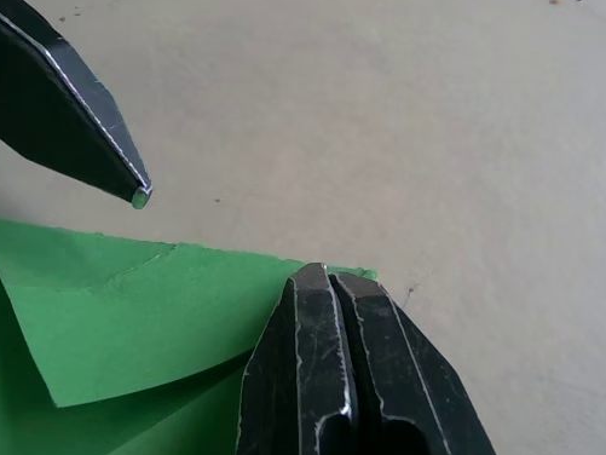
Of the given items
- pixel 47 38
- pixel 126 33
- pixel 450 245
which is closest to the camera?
pixel 47 38

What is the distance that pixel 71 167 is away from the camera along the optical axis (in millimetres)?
94

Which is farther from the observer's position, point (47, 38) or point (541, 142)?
point (541, 142)

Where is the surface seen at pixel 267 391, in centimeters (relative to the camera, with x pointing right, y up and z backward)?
(-0.5, -2.2, -6.2)

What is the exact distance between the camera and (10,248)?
0.358 feet

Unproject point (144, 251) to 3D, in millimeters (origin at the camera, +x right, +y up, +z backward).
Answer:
(-37, -5, -108)

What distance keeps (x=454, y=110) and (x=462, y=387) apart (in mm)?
99

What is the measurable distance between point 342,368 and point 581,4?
0.178 m

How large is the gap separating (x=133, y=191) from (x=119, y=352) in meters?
0.032

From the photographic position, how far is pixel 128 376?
9.0 cm

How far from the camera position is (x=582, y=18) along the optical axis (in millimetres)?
168

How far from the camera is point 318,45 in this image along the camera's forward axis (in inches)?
6.19

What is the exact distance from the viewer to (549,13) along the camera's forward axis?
16.9 centimetres

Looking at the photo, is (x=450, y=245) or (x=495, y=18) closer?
(x=450, y=245)

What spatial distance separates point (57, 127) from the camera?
9.3 centimetres

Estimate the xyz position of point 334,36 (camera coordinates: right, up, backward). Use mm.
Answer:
(11, 64, -159)

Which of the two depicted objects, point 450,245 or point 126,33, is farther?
point 126,33

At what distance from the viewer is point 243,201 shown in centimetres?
12.2

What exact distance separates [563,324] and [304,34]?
0.118 m

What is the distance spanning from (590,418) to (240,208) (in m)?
0.089

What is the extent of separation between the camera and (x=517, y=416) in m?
0.094

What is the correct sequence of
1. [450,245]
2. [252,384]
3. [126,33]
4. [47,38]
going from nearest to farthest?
[252,384]
[47,38]
[450,245]
[126,33]
